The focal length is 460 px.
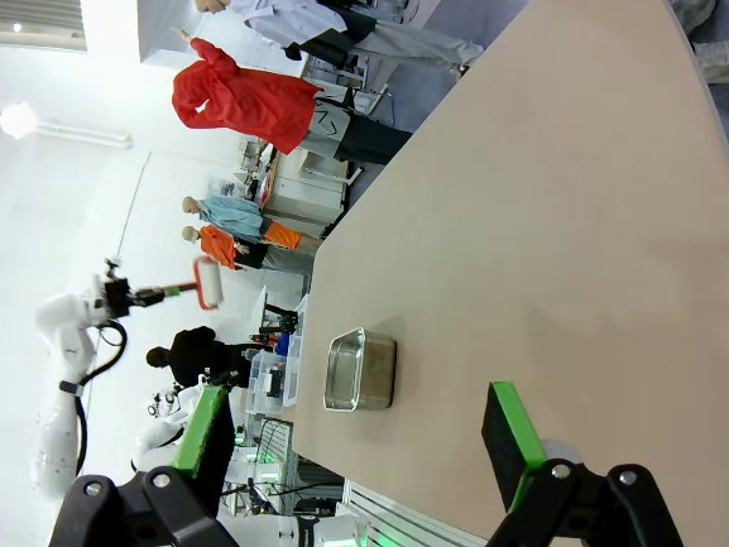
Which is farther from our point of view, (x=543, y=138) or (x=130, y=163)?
(x=130, y=163)

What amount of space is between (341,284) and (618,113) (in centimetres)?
76.7

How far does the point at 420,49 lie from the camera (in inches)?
95.81

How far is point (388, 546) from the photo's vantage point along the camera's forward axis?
84.4cm

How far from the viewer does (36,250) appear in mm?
4451

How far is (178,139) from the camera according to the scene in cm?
512.7

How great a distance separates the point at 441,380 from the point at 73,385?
821 millimetres

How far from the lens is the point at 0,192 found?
4.336 m

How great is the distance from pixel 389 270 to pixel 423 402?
10.44 inches

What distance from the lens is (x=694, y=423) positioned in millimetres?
218

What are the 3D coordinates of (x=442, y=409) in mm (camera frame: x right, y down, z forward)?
(91, 159, 514)

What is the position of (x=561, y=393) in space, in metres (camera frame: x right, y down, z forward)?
(0.160, 0.098, 0.340)

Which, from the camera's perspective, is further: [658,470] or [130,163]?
[130,163]

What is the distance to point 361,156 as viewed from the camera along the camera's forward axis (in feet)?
8.769

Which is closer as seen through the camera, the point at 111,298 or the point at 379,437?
the point at 379,437

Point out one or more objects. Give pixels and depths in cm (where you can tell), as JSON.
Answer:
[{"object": "steel pan", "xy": [360, 369]}, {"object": "table", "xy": [556, 215], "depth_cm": 39.2}]

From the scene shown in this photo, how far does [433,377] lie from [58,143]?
5.988 m

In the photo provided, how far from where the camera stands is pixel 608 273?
12.59 inches
